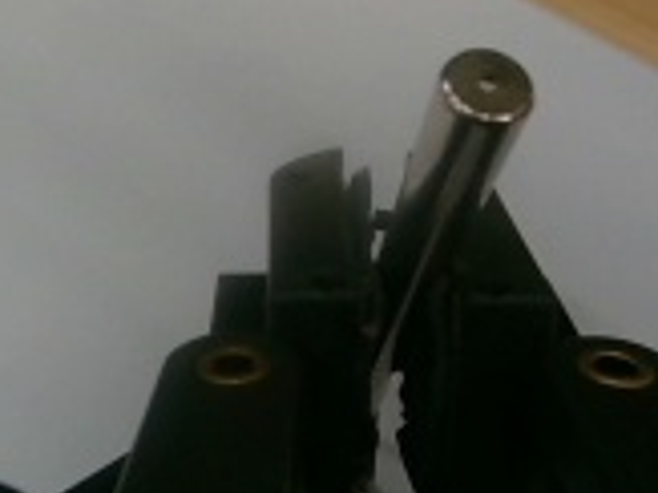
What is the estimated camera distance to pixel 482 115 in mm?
68

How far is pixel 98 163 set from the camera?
159 millimetres

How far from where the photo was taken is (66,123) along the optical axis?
0.535 ft

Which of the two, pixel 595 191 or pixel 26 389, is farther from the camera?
pixel 595 191

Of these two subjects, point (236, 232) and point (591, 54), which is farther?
point (591, 54)

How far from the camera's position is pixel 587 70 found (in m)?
0.175

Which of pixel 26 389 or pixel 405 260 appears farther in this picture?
pixel 26 389

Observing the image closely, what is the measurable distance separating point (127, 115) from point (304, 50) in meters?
0.038

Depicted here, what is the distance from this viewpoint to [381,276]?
0.087m

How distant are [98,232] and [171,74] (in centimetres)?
3.8

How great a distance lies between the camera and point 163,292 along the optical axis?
14.7 centimetres

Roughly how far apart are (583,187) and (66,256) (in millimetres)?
93

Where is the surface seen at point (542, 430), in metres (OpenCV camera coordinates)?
(0.017, 0.015, 0.074)

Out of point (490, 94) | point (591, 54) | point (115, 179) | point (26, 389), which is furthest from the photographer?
point (591, 54)

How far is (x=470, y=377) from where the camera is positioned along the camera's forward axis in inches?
3.07

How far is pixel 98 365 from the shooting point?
0.140 m

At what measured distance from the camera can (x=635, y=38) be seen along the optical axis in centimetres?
20.7

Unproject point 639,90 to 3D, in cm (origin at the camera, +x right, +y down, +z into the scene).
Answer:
(6.1, -3.1, 17.3)

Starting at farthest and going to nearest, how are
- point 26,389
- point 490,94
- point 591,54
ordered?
point 591,54 > point 26,389 > point 490,94

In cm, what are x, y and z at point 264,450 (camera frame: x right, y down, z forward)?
(-0.5, 1.4, 6.3)

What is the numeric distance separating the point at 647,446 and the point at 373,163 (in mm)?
103

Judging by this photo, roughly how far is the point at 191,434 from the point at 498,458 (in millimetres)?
30

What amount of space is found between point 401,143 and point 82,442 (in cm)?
7.7
